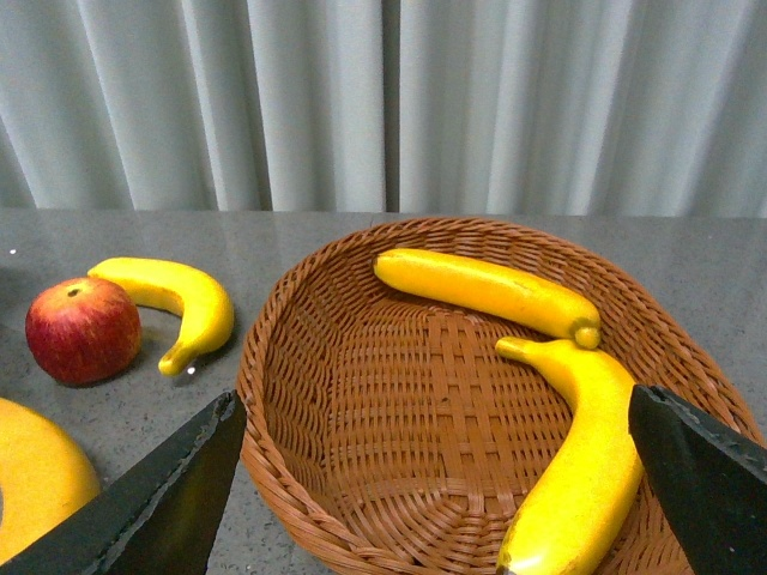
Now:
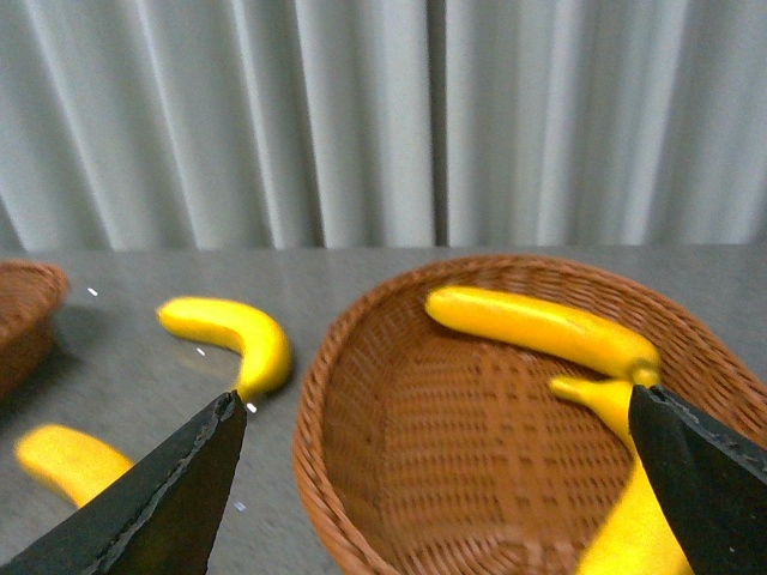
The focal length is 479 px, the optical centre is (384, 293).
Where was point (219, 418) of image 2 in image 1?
on the gripper
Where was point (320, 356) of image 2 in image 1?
[264, 315]
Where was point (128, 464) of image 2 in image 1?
[51, 427]
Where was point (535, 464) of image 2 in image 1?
[479, 420]
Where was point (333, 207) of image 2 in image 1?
[280, 169]
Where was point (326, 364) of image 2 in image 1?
[270, 324]
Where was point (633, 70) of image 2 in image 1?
[583, 39]
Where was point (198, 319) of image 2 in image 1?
[132, 279]
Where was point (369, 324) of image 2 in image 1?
[315, 284]
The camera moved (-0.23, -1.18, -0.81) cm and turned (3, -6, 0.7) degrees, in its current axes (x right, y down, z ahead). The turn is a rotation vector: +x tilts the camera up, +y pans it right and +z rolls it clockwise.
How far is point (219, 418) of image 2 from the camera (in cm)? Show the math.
Same point in image 1: it moves with the camera, so can't triangulate
Depth by eye ≈ 9.0 cm
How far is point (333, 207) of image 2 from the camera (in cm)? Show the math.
Same point in image 1: (280, 169)
Lens distortion: small
With the camera's turn undone = (280, 169) rotated by (-3, 6, -0.7) degrees = (331, 198)
Disparity in y = 198 − 207 = -9 px, too small to triangulate
Depth by eye ≈ 64.0 cm
